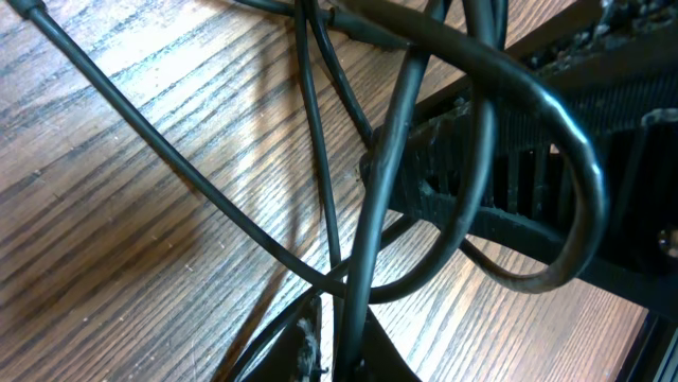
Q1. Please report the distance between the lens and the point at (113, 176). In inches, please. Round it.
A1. About 4 inches from the camera.

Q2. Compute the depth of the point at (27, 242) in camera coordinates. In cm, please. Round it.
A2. It's roughly 10 centimetres from the lens.

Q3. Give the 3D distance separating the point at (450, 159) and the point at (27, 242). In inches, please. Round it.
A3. approx 5 inches

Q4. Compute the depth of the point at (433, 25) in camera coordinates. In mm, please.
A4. 57 millimetres, roughly.

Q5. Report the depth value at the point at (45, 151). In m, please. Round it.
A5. Close to 0.10 metres.

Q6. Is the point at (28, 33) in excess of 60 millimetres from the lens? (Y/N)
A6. Y

